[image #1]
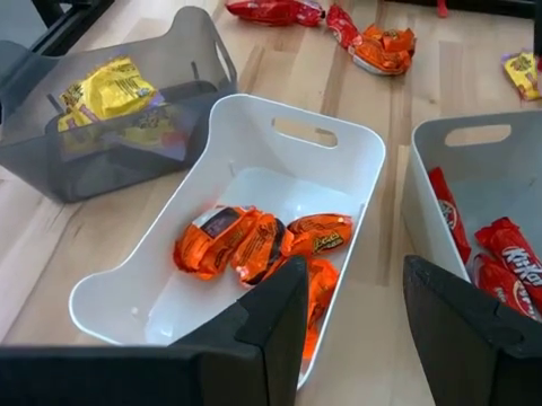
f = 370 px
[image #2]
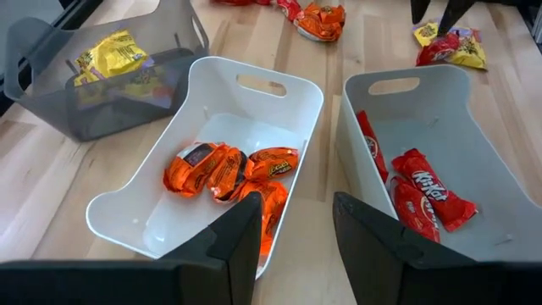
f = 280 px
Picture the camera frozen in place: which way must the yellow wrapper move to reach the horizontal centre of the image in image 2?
right
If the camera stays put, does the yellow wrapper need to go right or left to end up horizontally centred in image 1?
left
